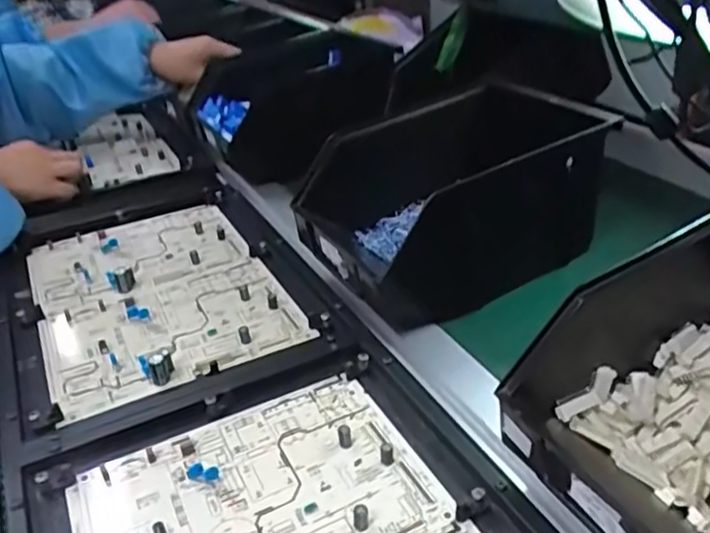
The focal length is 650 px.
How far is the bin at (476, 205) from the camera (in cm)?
55.9
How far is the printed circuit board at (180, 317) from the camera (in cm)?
58.3
